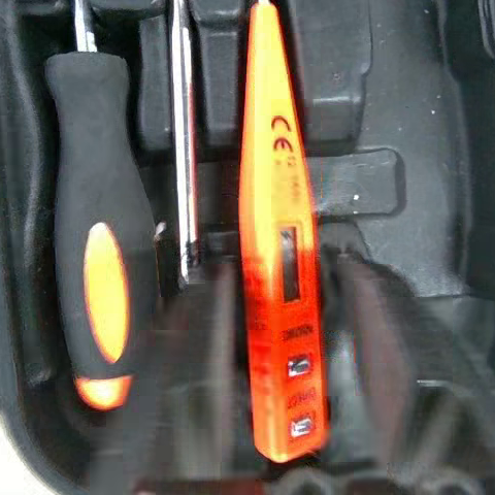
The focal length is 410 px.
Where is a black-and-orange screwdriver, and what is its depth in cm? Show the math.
Pixel: (104, 222)
Edge pixels: (56, 207), (147, 201)
Apparent size = √((147 - 56)² + (207 - 201)²) = 91 px
Real size ≈ 2.1 cm
Distance from the camera = focal length × real size / apparent size = 410 × 2.1 / 91 = 9.5 cm
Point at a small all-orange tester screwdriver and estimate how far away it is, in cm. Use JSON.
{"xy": [276, 221], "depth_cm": 11.3}
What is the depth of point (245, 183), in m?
0.114
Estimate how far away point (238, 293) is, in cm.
11.3
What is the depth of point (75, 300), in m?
0.095
